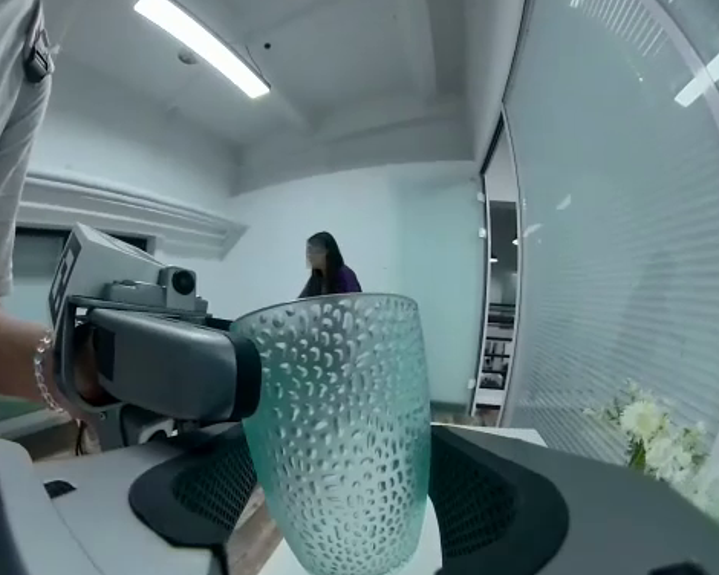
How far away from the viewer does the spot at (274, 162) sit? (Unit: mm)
2686 mm or so.

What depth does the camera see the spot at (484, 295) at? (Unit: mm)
1977 mm, roughly.

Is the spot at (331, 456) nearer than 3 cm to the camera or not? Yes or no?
no

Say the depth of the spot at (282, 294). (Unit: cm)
Estimated at 255.5 cm.

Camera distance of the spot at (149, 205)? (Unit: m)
1.700 m.

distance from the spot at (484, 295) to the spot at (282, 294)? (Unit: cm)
It comes to 208.4 cm.

